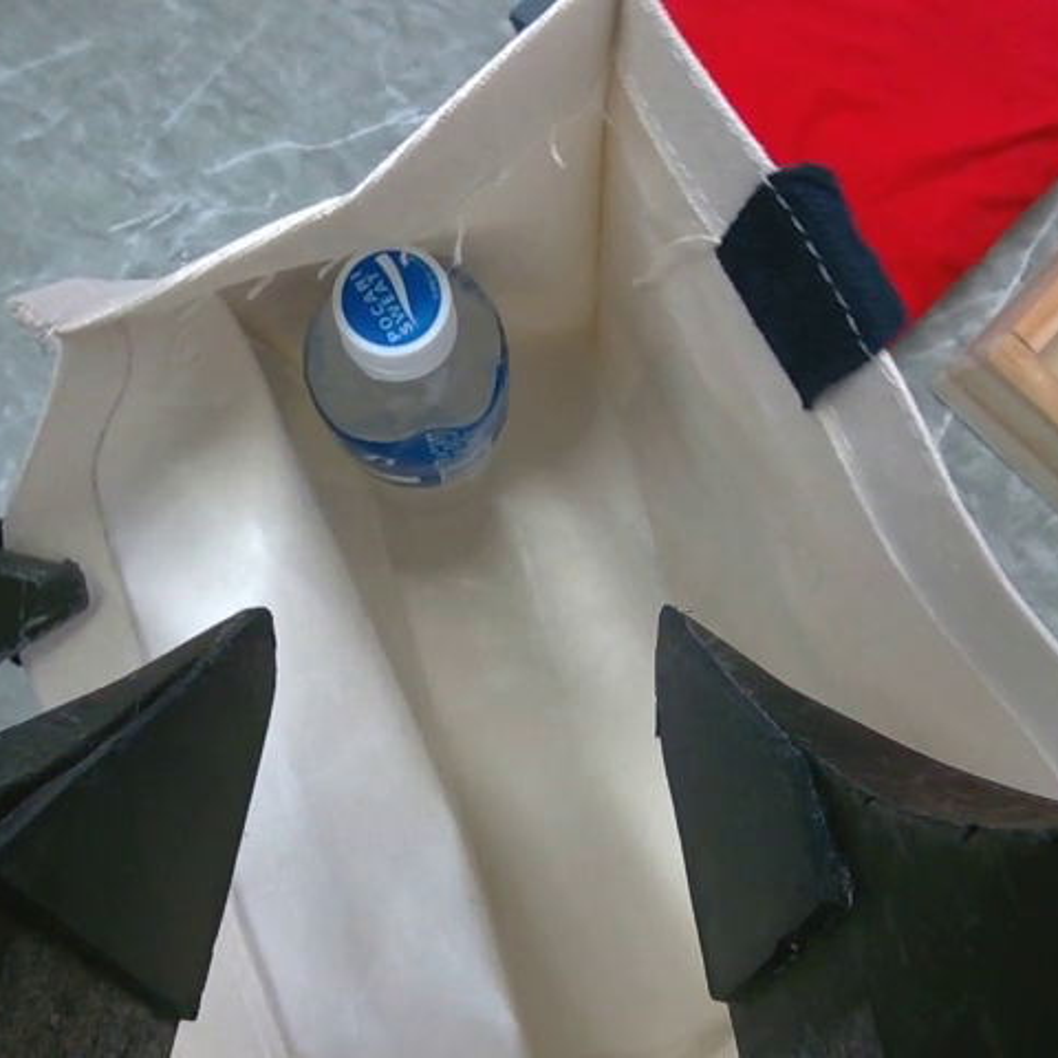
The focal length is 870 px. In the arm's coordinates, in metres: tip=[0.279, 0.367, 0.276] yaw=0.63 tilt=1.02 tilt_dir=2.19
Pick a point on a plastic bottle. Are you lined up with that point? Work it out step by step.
Plastic bottle: pixel (408, 347)
Where the gripper would land if lowered vertically: (477, 646)
Error right in the image: about -0.015 m
Error up in the image: about 0.071 m
Image right, in the arm's axes = (cos(yaw), sin(yaw)) = (cos(0.63), sin(0.63)) = (0.808, 0.589)
Image up, in the arm's axes = (-sin(yaw), cos(yaw)) = (-0.589, 0.808)
Move = error right * image right + error up * image up = -0.015 * (0.808, 0.589) + 0.071 * (-0.589, 0.808) = (-0.054, 0.049) m
Target = tip + move = (0.279, 0.367) + (-0.054, 0.049) = (0.225, 0.416) m
Length of the move = sqrt((-0.054)^2 + 0.049^2) = 0.073 m
Lined up (within 0.02 m)? 0.073 >= 0.02, so no
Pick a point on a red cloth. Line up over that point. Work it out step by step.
Red cloth: pixel (946, 111)
Where the gripper would land if lowered vertically: (477, 646)
Error right in the image: about 0.213 m
Error up in the image: about 0.239 m
Image right, in the arm's axes = (cos(yaw), sin(yaw)) = (cos(0.63), sin(0.63)) = (0.808, 0.589)
Image up, in the arm's axes = (-sin(yaw), cos(yaw)) = (-0.589, 0.808)
Move = error right * image right + error up * image up = 0.213 * (0.808, 0.589) + 0.239 * (-0.589, 0.808) = (0.031, 0.319) m
Target = tip + move = (0.279, 0.367) + (0.031, 0.319) = (0.310, 0.686) m
Length of the move = sqrt(0.031^2 + 0.319^2) = 0.321 m
Lined up already (within 0.02 m)? 0.321 >= 0.02, so no
